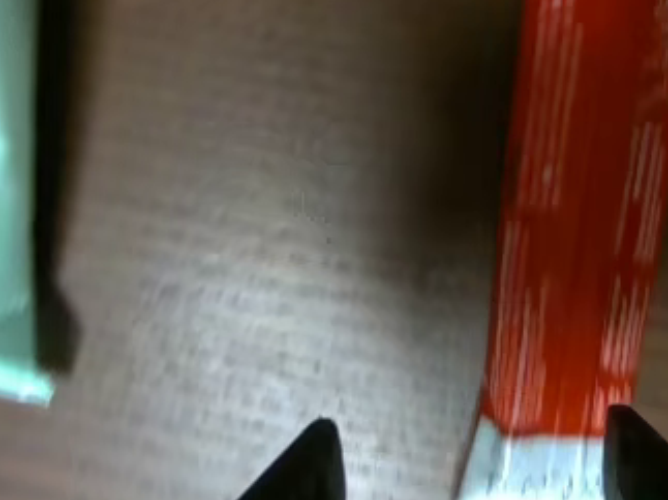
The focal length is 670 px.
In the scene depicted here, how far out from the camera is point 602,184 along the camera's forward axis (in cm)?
10.1

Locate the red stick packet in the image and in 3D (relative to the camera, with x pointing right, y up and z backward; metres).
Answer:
[598, 168], at (0.042, 0.013, -0.101)

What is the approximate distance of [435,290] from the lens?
12.3 cm

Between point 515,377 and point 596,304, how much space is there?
1.9 centimetres

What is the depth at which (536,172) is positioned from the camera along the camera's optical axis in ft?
0.34

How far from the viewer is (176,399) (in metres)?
0.14

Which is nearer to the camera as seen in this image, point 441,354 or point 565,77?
point 565,77

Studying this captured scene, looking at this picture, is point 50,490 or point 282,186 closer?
point 282,186

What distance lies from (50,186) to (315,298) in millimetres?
51

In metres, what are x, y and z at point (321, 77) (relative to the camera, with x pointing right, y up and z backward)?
(-0.002, 0.030, -0.117)

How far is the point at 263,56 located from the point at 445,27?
0.03m

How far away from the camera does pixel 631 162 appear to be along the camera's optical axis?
10.1cm

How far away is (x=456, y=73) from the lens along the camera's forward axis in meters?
0.11

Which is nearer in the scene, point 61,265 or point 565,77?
point 565,77

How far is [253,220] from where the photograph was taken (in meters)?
0.12

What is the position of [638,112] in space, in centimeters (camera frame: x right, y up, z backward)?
(4.8, 2.2, -9.9)

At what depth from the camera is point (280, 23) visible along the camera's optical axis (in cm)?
11.6

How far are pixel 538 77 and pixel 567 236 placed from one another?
26 mm
